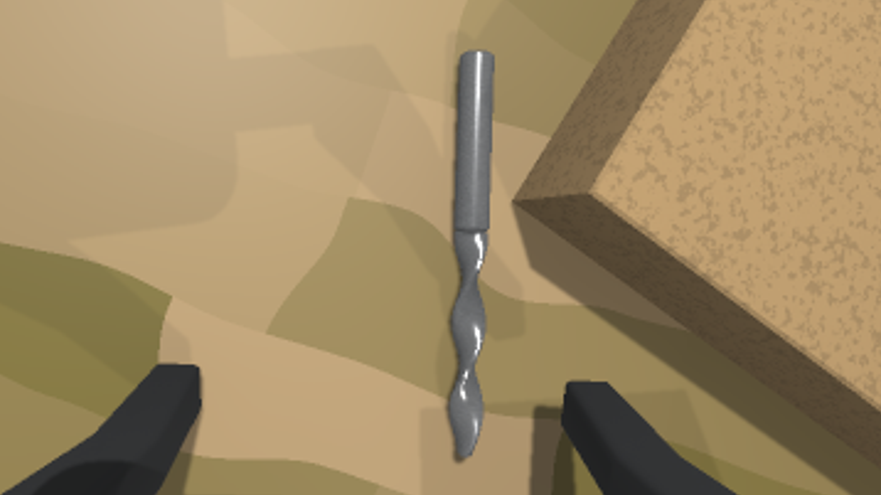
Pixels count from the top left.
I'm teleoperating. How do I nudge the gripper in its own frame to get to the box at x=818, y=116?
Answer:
Approximately 8.8 cm right, 5.8 cm up and 0.9 cm forward.
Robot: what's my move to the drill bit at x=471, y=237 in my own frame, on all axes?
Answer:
Should be 2.1 cm right, 3.0 cm up and 1.8 cm forward.
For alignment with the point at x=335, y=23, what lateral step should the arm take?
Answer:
Just about 1.0 cm left.
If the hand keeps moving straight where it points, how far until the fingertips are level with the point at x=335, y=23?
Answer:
The point at x=335, y=23 is 2.8 cm ahead.
